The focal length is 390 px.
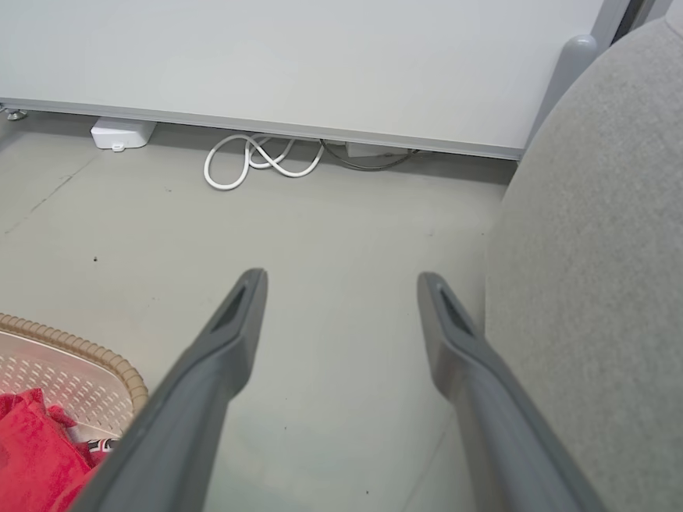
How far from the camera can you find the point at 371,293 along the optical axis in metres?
0.493

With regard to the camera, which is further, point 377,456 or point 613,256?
point 377,456

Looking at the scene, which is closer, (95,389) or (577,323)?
(577,323)

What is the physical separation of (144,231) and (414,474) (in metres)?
0.485

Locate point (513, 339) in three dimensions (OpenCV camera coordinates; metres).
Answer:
(0.108, 0.053, 0.237)

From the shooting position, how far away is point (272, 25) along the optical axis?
51.8 cm

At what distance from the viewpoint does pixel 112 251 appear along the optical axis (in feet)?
1.750

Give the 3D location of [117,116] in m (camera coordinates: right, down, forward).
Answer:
(-0.398, -0.247, 0.669)

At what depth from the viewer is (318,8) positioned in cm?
49.3

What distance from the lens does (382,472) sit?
348 millimetres

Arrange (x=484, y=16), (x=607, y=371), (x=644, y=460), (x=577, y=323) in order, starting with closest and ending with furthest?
(x=644, y=460), (x=607, y=371), (x=577, y=323), (x=484, y=16)

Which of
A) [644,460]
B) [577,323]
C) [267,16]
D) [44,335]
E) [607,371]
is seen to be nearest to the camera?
[644,460]

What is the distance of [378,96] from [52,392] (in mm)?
525

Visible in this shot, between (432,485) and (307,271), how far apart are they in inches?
11.43

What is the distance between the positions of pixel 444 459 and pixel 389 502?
0.217ft

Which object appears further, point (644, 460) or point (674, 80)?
point (674, 80)

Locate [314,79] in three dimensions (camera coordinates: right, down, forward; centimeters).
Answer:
(-4.0, -26.0, 56.3)

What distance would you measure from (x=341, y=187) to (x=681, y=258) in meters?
0.544

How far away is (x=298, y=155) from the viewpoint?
2.280 ft

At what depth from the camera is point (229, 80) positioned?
58.7 cm

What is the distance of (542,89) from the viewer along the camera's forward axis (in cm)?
51.5

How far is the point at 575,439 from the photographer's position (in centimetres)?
14.4

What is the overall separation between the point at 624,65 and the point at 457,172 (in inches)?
18.49
